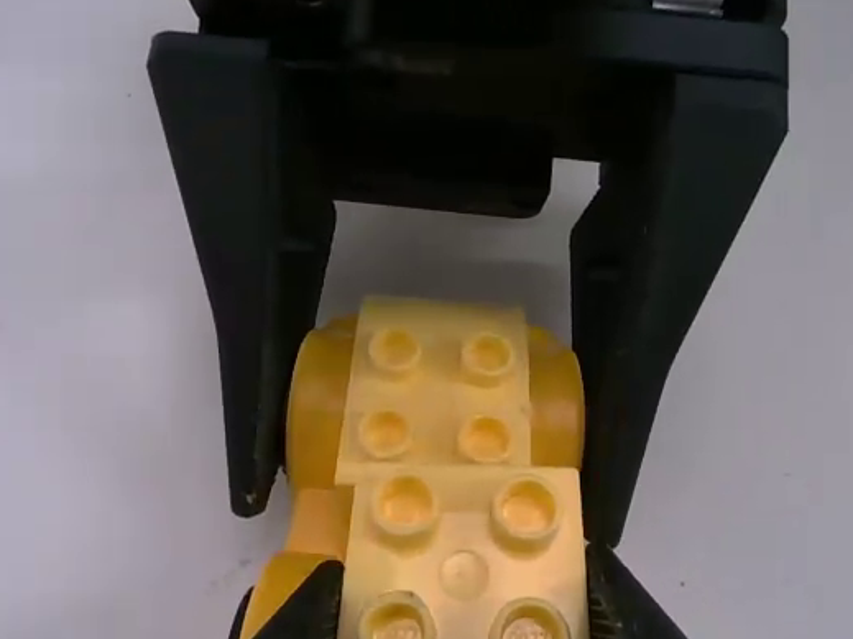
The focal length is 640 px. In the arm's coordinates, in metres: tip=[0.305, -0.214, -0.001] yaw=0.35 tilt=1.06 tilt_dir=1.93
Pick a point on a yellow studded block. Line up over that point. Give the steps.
Yellow studded block: at (465, 567)
Spot straight below the gripper: (446, 592)
Gap right in the image ~ 0.003 m
Gap up in the image ~ 0.000 m
Image right, in the arm's axes = (cos(yaw), sin(yaw)) = (cos(0.35), sin(0.35)) = (0.939, 0.343)
Image up, in the arm's axes = (-sin(yaw), cos(yaw)) = (-0.343, 0.939)
Move = gap right * image right + gap up * image up = 0.003 * (0.939, 0.343) + 0.000 * (-0.343, 0.939) = (0.003, 0.001) m
New position = tip + move = (0.305, -0.214) + (0.003, 0.001) = (0.308, -0.213) m
Length of the move = sqrt(0.003**2 + 0.001**2) = 0.003 m
Lined up already (within 0.02 m)? 0.003 < 0.02, so yes
